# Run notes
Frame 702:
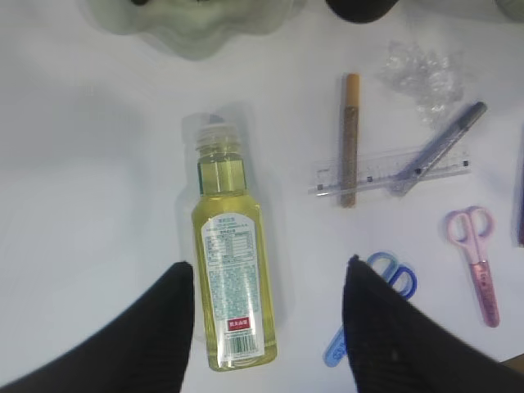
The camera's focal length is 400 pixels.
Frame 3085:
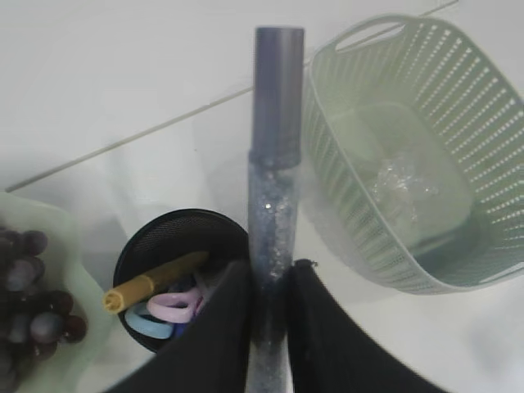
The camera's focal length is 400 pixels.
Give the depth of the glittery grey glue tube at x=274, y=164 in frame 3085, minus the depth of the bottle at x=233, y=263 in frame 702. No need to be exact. -23 cm
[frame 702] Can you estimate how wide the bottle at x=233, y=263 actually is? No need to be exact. 6 cm
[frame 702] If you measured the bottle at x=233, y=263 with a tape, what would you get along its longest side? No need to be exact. 20 cm
